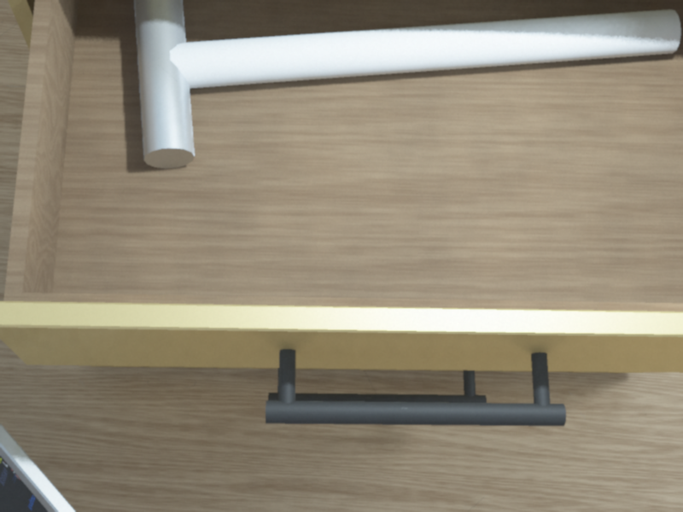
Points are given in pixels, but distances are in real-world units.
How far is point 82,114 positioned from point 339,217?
154 mm

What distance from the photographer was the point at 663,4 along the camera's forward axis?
627 mm

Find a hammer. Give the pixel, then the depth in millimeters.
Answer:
(358, 57), 577 millimeters

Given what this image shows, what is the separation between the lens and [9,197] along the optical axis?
0.77 meters

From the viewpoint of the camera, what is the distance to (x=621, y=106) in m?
0.60

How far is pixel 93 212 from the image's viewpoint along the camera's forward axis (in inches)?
22.15

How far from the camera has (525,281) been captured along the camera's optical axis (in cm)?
56.6

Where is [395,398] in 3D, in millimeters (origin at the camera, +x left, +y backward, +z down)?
(-36, -685, 93)

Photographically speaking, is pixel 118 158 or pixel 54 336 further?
pixel 118 158

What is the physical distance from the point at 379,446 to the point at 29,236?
326 mm

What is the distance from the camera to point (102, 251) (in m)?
0.56

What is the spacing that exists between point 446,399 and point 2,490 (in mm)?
282

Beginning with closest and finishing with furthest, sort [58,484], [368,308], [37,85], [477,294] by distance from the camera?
[368,308]
[37,85]
[477,294]
[58,484]

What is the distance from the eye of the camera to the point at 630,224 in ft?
1.91

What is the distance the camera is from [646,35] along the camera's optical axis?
0.59 meters

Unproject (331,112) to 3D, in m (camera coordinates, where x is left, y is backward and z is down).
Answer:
(0.006, -0.590, -0.081)

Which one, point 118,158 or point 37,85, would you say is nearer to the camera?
point 37,85

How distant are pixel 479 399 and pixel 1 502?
30.3 centimetres
